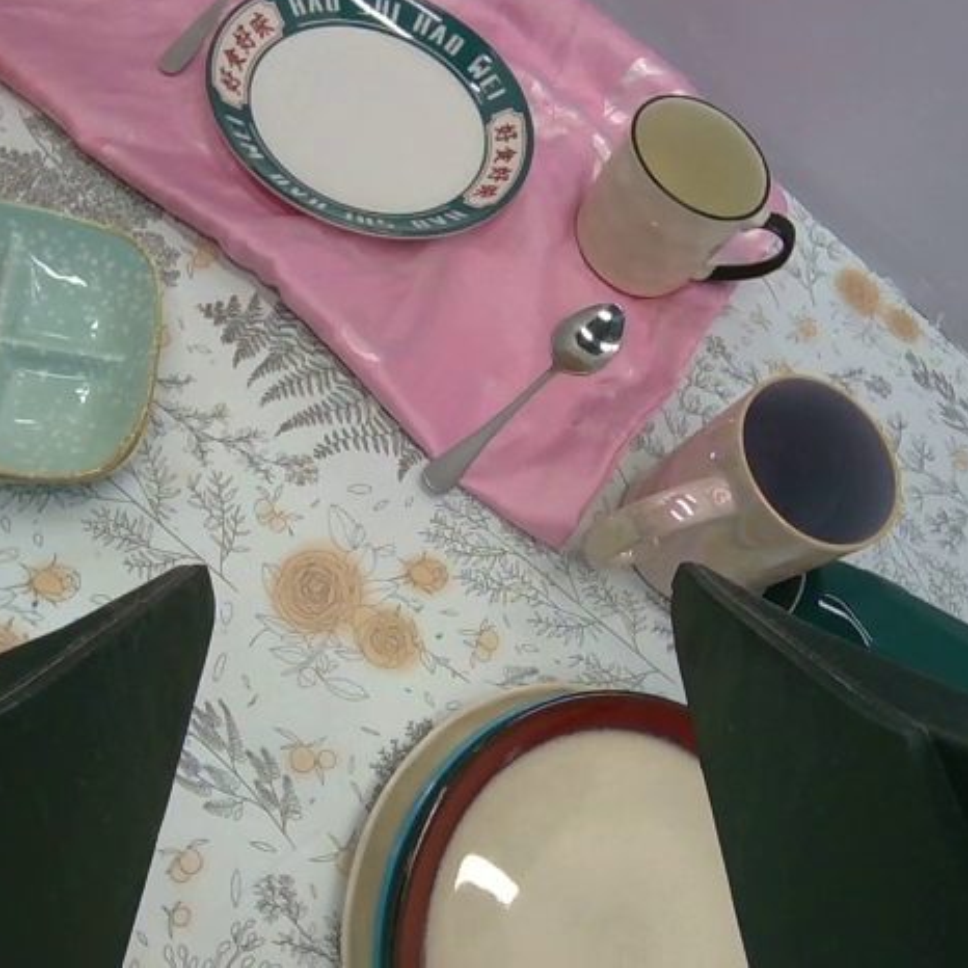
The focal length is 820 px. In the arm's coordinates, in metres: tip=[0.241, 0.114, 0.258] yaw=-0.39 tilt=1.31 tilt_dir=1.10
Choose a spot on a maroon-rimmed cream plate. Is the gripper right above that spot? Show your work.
Maroon-rimmed cream plate: pixel (568, 844)
Spot straight below the gripper: (287, 738)
Gap right in the image ~ 0.116 m
Gap up in the image ~ -0.044 m
Image right, in the arm's axes = (cos(yaw), sin(yaw)) = (cos(-0.39), sin(-0.39)) = (0.925, -0.380)
Image up, in the arm's axes = (-sin(yaw), cos(yaw)) = (0.380, 0.925)
Move = gap right * image right + gap up * image up = 0.116 * (0.925, -0.380) + (-0.044) * (0.380, 0.925) = (0.091, -0.085) m
Target = tip + move = (0.241, 0.114) + (0.091, -0.085) = (0.332, 0.029) m
Distance to move = sqrt(0.091**2 + (-0.085)**2) = 0.125 m
Lined up (within 0.02 m)? 0.125 >= 0.02, so no
